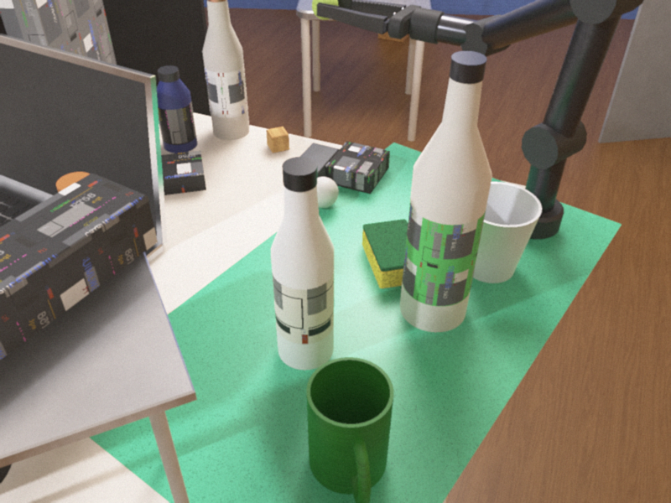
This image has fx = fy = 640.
* **the bottle at pixel column 447, row 206 depth:** 60.2 centimetres.
* **the sponge at pixel column 386, row 251 depth:** 76.6 centimetres.
* **pixel column 339, row 194 z distance from camera:** 91.7 centimetres.
* **pixel column 163, row 247 depth from viewpoint:** 81.2 centimetres.
* **how much farther the mug at pixel column 338, row 443 is than pixel column 26, row 246:** 17.1 centimetres.
